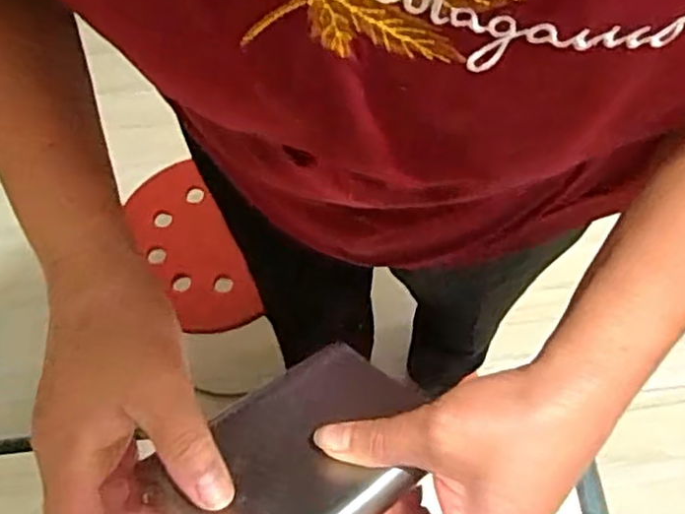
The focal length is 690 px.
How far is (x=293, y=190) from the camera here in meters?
0.359

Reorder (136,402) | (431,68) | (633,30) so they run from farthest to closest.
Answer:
(136,402) > (431,68) > (633,30)

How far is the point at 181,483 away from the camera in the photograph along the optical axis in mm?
272

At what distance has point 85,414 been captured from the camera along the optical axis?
0.261 m

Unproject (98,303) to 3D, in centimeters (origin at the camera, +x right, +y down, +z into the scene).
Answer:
(-9.7, 1.9, 27.2)

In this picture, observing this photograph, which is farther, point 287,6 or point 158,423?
point 158,423

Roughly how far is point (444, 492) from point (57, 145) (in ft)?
0.711

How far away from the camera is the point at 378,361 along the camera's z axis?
3.866ft

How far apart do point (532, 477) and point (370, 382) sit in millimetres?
110

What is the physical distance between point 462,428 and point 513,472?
2.5 cm

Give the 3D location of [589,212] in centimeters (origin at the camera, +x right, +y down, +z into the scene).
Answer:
(17.0, -3.1, 48.1)

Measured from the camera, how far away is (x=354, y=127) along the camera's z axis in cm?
24.3

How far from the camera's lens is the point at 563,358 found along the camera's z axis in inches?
10.97

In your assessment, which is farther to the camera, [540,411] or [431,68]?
[540,411]

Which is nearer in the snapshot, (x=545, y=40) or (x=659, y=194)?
(x=545, y=40)

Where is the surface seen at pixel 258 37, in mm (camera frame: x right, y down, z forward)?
(-26, -68, 213)

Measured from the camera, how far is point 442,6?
194 mm

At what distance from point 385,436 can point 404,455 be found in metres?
0.011

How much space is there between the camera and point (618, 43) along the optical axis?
0.193 meters

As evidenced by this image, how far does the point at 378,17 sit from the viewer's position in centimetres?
20.4

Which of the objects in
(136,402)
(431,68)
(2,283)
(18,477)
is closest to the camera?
(431,68)

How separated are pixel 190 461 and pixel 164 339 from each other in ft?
0.162

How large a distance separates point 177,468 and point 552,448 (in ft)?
0.482
